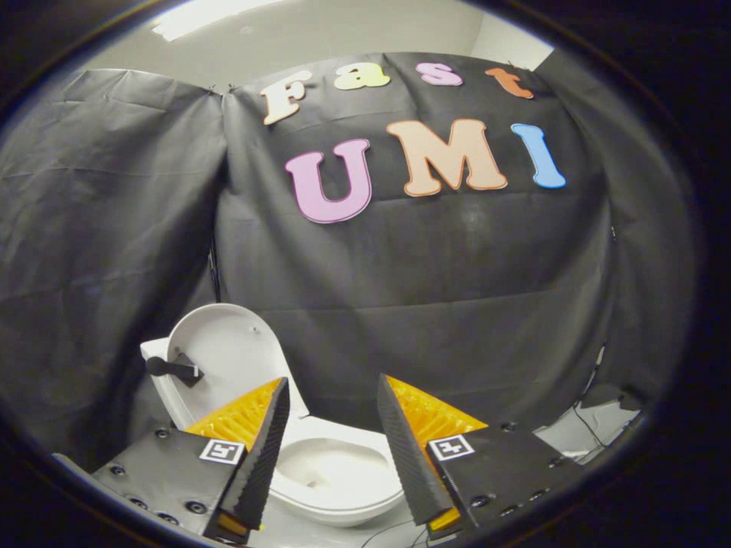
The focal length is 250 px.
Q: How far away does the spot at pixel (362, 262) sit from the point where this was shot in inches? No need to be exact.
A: 30 inches.
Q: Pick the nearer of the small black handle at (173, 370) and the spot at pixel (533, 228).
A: The small black handle at (173, 370).
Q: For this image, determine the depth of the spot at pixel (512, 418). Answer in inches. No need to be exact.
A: 28 inches.
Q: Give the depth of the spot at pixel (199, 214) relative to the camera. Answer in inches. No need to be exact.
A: 28 inches.
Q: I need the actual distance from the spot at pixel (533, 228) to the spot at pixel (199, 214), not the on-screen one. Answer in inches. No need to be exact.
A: 44 inches.
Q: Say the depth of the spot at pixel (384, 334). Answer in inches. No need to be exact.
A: 31 inches.
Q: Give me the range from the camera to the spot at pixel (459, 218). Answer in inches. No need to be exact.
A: 27 inches.
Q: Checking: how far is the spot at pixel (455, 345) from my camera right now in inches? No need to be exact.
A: 29 inches.
